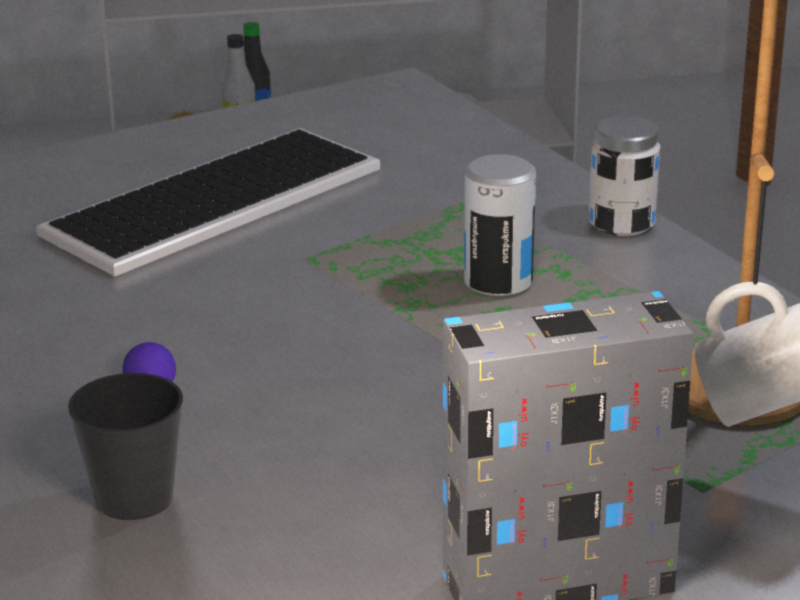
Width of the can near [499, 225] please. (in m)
0.06

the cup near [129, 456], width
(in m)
0.07

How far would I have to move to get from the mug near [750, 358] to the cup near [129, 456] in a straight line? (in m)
0.47

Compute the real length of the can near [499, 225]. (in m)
0.13

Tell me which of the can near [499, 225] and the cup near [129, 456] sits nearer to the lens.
cup

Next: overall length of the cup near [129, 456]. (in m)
0.11

